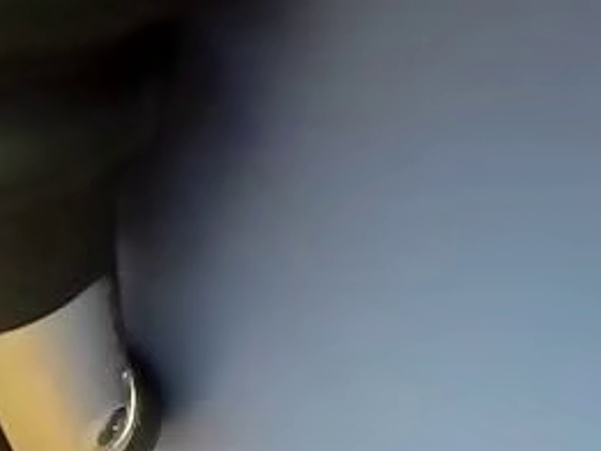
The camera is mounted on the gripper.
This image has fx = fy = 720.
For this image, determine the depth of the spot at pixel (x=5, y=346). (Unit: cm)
8.0cm.
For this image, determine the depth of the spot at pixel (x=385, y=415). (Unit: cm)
9.2cm.
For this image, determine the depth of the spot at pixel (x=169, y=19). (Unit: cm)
7.4cm.
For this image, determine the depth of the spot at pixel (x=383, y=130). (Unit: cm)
7.5cm.
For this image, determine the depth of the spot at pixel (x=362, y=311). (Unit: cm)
8.5cm.
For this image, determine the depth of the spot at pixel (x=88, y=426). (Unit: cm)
9.5cm.
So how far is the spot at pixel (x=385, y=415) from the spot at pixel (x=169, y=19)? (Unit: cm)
5.4cm.
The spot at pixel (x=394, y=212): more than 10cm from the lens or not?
Nope.
